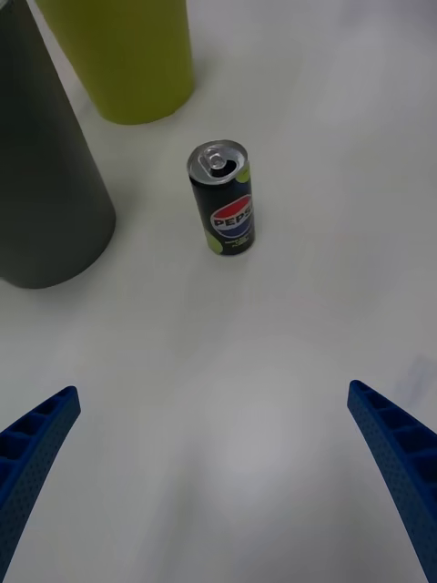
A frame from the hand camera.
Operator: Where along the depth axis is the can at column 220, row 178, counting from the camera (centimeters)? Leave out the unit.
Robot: 28.9
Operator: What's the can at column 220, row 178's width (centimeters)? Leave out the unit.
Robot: 5.0
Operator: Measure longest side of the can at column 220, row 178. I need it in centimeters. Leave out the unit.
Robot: 10.8
